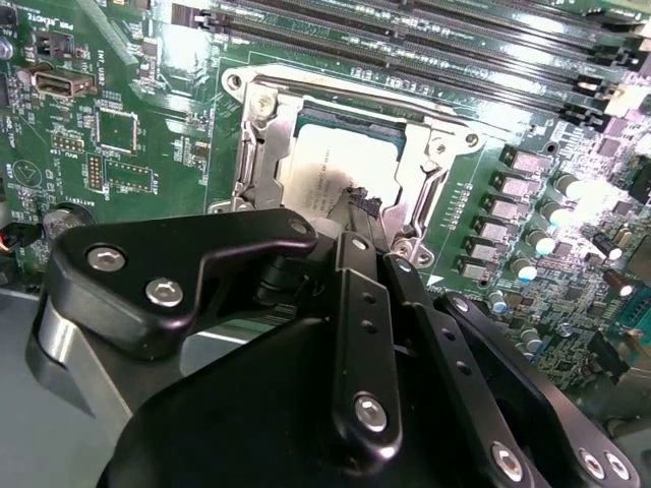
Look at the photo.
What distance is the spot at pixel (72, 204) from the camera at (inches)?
I'd estimate 7.0 in.
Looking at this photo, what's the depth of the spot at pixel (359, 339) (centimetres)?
That's 7.8 cm.
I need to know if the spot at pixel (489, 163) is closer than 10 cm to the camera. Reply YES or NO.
NO
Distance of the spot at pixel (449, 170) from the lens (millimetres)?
The camera is 160 mm from the spot at pixel (449, 170).
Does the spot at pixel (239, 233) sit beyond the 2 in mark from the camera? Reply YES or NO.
YES
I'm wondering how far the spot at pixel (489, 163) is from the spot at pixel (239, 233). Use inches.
I get 4.3 in.
